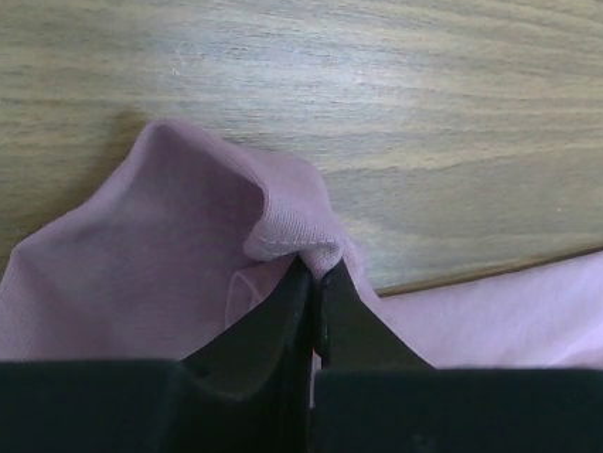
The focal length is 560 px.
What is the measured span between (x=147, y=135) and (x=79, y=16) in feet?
0.102

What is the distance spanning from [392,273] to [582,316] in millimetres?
117

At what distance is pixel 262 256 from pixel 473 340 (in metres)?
0.120

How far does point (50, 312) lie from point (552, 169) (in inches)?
7.43

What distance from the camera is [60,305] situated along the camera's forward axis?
0.145m

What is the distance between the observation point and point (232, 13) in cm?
14.4

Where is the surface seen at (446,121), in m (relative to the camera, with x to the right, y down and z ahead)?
(0.050, -0.037, 0.187)

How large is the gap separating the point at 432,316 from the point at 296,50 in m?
0.112

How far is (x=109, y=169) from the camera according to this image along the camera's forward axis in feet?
0.465

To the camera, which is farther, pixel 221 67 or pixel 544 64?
pixel 544 64

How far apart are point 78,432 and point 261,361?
4.7 cm

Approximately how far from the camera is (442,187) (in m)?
0.195

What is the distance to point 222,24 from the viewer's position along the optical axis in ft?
0.471

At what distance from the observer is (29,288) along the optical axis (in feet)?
0.461

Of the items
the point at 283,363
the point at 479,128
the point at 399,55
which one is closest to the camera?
the point at 283,363

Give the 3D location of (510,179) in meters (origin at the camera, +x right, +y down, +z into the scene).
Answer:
(0.082, -0.018, 0.211)

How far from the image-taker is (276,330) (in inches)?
3.63

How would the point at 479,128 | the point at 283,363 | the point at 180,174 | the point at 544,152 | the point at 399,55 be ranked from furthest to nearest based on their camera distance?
1. the point at 544,152
2. the point at 479,128
3. the point at 399,55
4. the point at 180,174
5. the point at 283,363

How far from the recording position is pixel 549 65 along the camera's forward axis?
0.203 m

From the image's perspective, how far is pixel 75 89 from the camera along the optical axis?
133 mm

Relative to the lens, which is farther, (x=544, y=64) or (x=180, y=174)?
(x=544, y=64)

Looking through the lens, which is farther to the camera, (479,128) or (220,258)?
(479,128)

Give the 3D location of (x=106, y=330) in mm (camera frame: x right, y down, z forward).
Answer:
(-51, 27, 153)
